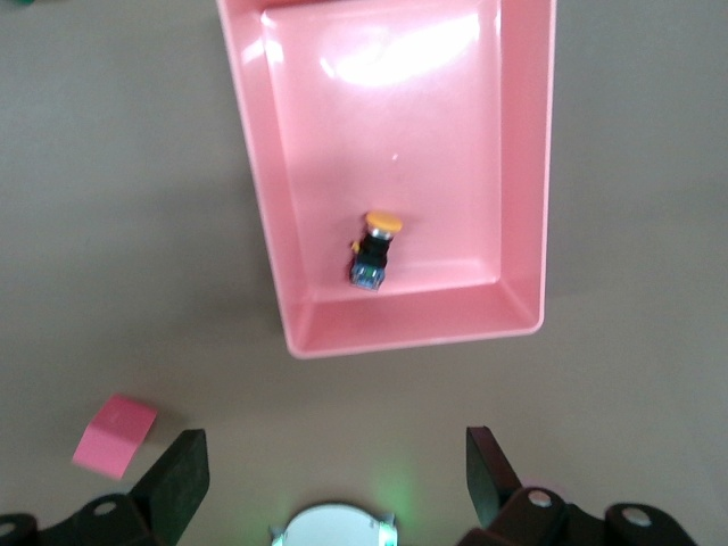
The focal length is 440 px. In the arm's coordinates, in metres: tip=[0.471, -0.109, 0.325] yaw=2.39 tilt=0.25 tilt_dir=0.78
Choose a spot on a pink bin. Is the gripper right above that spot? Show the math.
Pink bin: pixel (405, 108)
Spot straight below the gripper: (356, 218)
Offset right in the image ≈ 0.050 m
Offset up in the image ≈ 0.111 m
Image right, in the arm's axes = (cos(yaw), sin(yaw)) = (cos(2.39), sin(2.39)) = (-0.731, 0.683)
Image up, in the arm's axes = (-sin(yaw), cos(yaw)) = (-0.683, -0.731)
Move = offset right * image right + offset up * image up = 0.050 * (-0.731, 0.683) + 0.111 * (-0.683, -0.731) = (-0.112, -0.047) m
Goal = tip + move = (0.471, -0.109) + (-0.112, -0.047) = (0.359, -0.156) m
Distance to move = sqrt((-0.112)^2 + (-0.047)^2) = 0.121 m
Lined up (within 0.02 m)? 0.121 >= 0.02, so no
